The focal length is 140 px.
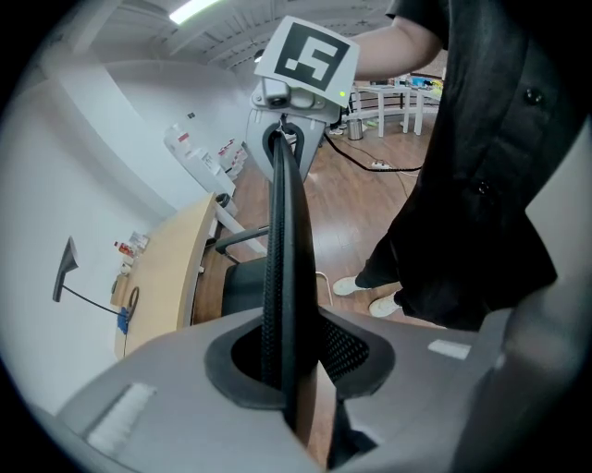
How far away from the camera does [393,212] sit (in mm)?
1065

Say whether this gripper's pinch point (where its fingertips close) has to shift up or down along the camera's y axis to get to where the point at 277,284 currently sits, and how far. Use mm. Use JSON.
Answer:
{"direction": "up", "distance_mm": 27}

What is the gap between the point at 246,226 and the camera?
5.273 ft

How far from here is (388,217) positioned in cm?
106.2

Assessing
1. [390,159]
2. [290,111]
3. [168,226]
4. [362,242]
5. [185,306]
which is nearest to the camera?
[290,111]

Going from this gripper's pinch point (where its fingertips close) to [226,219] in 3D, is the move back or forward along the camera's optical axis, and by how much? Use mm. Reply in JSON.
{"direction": "forward", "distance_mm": 679}

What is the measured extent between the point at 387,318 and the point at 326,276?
1.699 feet

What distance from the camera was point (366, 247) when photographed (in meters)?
1.011

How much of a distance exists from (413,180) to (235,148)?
3.188m

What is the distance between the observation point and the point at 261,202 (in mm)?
1762

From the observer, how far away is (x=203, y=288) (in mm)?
1354

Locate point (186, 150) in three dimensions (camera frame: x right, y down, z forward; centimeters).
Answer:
(-141.9, -111.8, 136.1)

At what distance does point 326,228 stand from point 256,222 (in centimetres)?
82.4

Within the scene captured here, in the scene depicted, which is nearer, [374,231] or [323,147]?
[374,231]

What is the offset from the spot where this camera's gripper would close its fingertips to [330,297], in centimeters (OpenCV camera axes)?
(24.6, 39.5, 81.3)

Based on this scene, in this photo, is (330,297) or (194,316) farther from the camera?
(194,316)

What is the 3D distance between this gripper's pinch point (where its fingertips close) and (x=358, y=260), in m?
1.001

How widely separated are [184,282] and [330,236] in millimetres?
1048

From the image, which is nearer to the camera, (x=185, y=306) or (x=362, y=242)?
(x=185, y=306)

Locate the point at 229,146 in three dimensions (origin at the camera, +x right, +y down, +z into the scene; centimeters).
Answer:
(-135.3, -185.4, 243.1)

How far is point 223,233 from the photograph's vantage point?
1.698 meters

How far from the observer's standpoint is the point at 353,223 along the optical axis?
1152 millimetres

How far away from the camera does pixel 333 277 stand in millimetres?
984

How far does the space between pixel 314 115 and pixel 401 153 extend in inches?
81.92

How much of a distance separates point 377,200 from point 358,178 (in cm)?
38.5

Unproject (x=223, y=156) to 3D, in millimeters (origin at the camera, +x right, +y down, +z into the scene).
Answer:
(-1373, -1516, 2273)

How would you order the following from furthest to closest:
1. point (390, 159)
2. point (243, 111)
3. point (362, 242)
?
point (243, 111)
point (390, 159)
point (362, 242)
